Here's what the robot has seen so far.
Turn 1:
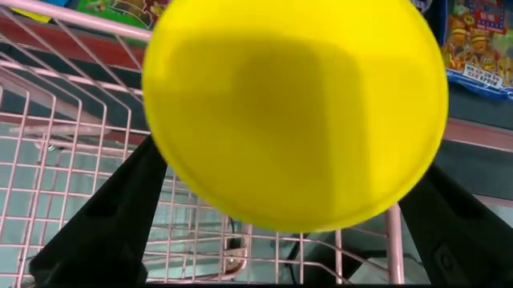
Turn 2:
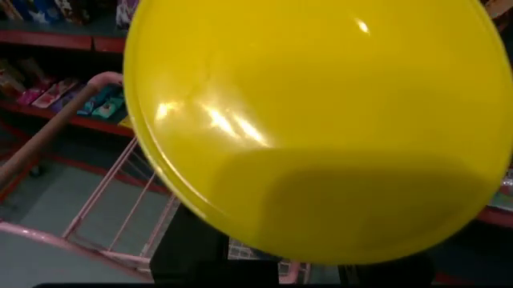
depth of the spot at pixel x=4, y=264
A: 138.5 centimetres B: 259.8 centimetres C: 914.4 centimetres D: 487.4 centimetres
A
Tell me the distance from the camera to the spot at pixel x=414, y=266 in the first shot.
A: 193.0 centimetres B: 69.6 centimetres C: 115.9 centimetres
B
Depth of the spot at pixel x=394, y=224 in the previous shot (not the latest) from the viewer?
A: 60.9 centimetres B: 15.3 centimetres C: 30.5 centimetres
B
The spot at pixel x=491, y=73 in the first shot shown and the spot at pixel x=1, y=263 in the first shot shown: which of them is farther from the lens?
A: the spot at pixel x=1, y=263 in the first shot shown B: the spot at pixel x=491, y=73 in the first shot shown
A
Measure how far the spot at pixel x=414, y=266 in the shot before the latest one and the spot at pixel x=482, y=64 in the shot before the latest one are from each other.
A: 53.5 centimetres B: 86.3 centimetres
A
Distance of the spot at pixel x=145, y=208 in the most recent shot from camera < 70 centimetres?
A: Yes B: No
B
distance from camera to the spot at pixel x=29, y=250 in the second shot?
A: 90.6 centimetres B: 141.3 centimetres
B
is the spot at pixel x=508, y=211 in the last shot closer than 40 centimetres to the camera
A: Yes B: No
B
